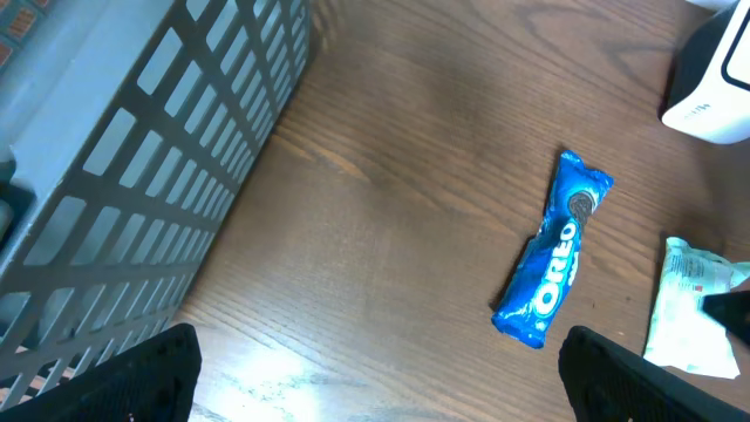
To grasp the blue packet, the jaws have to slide right.
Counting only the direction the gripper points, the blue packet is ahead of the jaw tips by 216 mm.
